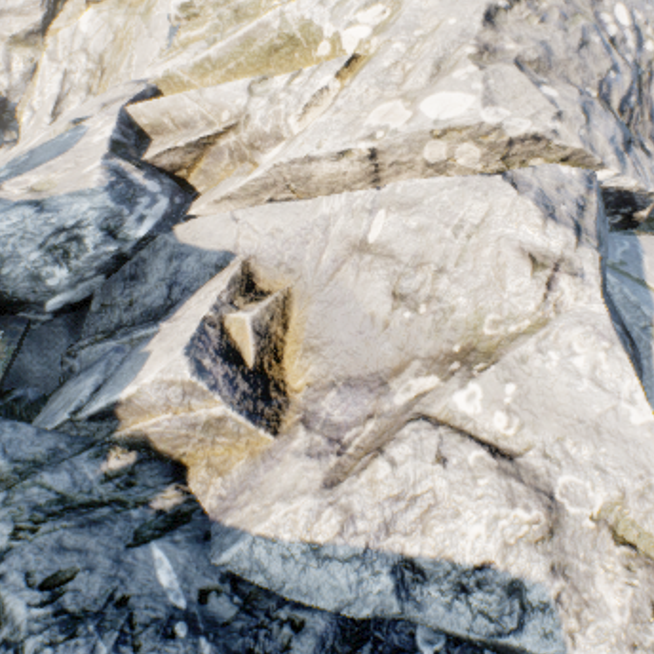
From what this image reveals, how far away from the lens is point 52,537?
581cm

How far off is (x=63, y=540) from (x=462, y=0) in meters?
8.81

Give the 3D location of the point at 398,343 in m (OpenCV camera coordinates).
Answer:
(0.79, 0.13, 6.73)

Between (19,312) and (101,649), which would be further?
(19,312)

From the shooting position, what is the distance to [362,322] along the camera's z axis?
7060 mm

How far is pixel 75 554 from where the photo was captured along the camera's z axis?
5609mm

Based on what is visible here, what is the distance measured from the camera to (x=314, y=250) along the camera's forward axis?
7.91m

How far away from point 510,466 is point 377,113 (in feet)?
17.2

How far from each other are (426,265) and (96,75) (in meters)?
16.5

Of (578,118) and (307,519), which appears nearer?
(307,519)

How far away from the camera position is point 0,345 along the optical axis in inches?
358

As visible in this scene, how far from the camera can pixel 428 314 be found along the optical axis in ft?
21.9

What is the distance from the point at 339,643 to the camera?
5024mm

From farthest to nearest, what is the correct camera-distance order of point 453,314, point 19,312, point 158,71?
1. point 158,71
2. point 19,312
3. point 453,314

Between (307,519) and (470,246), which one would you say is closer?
(307,519)

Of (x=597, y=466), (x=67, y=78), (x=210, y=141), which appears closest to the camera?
(x=597, y=466)

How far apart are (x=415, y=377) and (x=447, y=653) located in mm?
2354

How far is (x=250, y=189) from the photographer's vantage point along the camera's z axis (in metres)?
9.27

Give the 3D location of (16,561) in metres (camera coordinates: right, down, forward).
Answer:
(-2.49, 1.82, 5.51)

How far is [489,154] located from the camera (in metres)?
8.32

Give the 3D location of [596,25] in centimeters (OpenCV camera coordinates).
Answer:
(489, -545, 999)

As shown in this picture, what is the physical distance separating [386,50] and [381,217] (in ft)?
10.5

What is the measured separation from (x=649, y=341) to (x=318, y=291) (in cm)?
442
